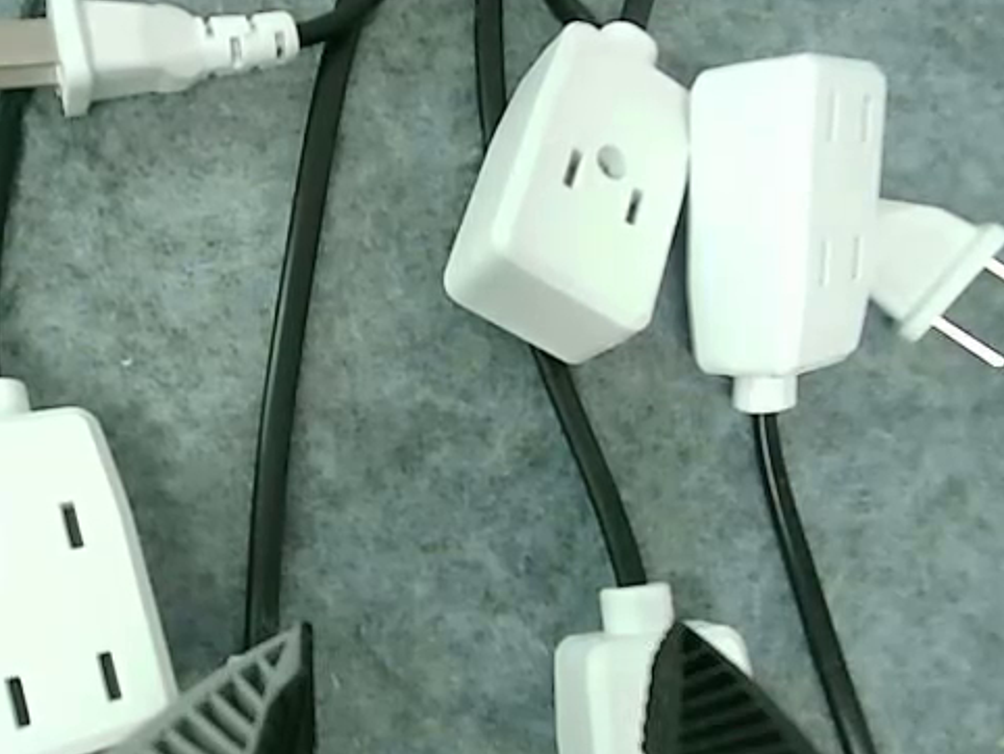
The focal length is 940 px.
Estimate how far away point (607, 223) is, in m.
0.149
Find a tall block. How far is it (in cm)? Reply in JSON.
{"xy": [788, 190], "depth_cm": 15.1}
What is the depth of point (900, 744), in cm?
17.8
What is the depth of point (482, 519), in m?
0.167
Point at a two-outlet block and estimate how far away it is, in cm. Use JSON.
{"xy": [28, 586], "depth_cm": 12.9}
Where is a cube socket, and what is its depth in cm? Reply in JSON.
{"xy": [580, 190], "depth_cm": 14.8}
